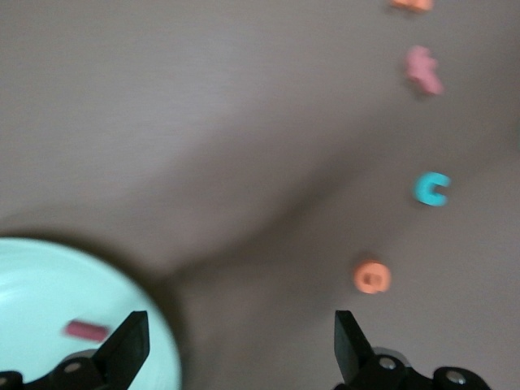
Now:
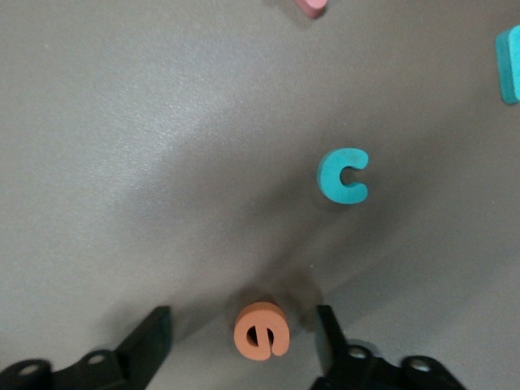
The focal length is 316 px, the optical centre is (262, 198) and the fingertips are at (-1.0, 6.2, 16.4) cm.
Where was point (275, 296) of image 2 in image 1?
[381, 257]
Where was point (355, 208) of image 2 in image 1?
[433, 208]
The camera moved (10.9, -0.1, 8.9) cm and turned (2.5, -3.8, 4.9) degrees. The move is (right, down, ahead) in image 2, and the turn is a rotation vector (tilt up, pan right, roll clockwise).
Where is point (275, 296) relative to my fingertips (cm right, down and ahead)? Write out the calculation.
Match in image 1: (381, 257)
Lens distortion: small
Without the rotation = (381, 257) rotated by (-2.5, 3.8, -4.9) degrees = (412, 262)
Disparity in x = 412 - 275 = 137 px
Pixels from centre = 412 - 262 = 150 px
Depth = (focal length · move right - pixels from centre · move ahead) / disparity = (316 · 10.9 - 150 · 8.9) / 137 = (3444.4 - 1335) / 137 = 2109.4 / 137 = 15.4 cm
Right of the camera = (x - centre x) · depth / focal length = (275 - 262) · 15.4 / 316 = 0.6 cm
Down from the camera = (y - centre y) · depth / focal length = (296 - 198) · 15.4 / 316 = 4.8 cm
From the fingertips = (right, down, depth) - fingertips = (0.6, 4.8, 15.4) - (-1.0, 6.2, 16.4) = (1.6, -1.4, -1.0) cm
Would closing now pinch that exact spot? maybe
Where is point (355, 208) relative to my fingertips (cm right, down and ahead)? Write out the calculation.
Match in image 1: (433, 208)
Lens distortion: small
Without the rotation = (433, 208) rotated by (-2.5, 3.8, -4.9) degrees = (462, 206)
Disparity in x = 462 - 355 = 107 px
Pixels from centre = 462 - 262 = 200 px
Depth = (focal length · move right - pixels from centre · move ahead) / disparity = (316 · 10.9 - 200 · 8.9) / 107 = (3444.4 - 1780) / 107 = 1664.4 / 107 = 15.6 cm
Right of the camera = (x - centre x) · depth / focal length = (355 - 262) · 15.6 / 316 = 4.6 cm
Down from the camera = (y - centre y) · depth / focal length = (208 - 198) · 15.6 / 316 = 0.5 cm
From the fingertips = (right, down, depth) - fingertips = (4.6, 0.5, 15.6) - (-1.0, 6.2, 16.4) = (5.6, -5.7, -0.8) cm
Would closing now pinch that exact spot? no
